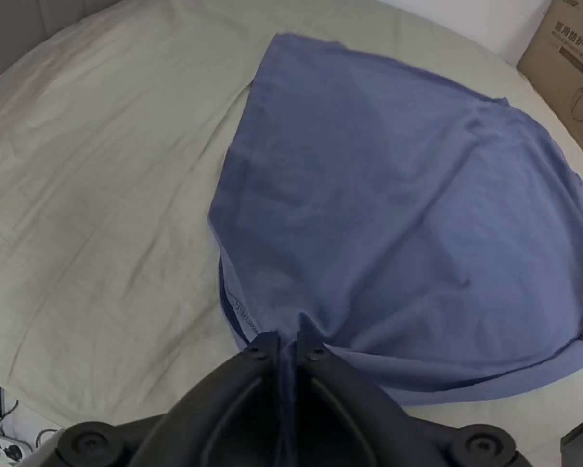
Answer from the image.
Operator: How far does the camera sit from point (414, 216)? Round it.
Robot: Approximately 9 inches.
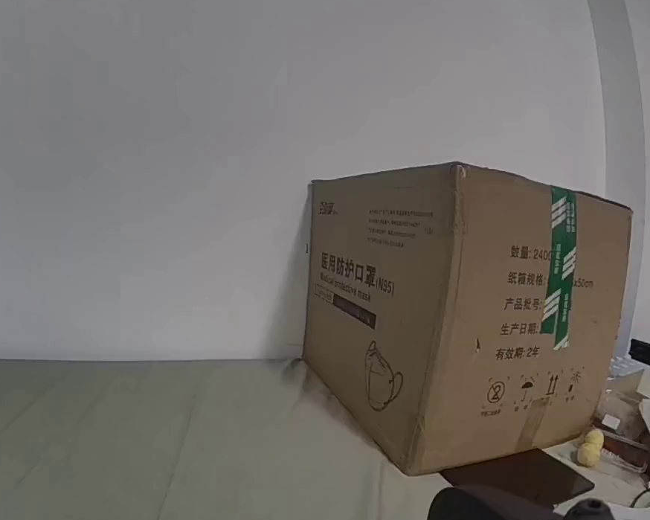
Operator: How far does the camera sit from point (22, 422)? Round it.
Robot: Approximately 23 inches.
